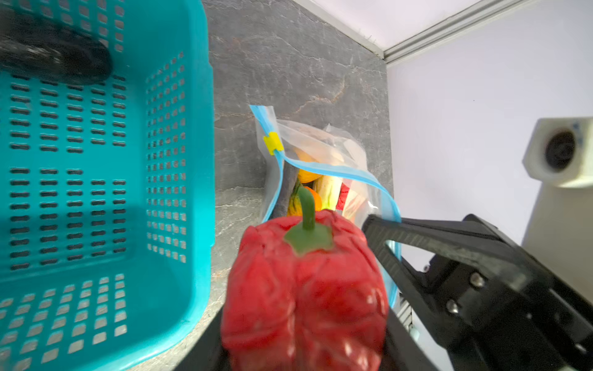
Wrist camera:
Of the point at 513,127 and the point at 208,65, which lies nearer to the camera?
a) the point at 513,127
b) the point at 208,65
b
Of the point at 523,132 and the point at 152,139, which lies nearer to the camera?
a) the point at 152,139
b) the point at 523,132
a
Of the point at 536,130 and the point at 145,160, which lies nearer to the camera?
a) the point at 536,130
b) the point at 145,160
a
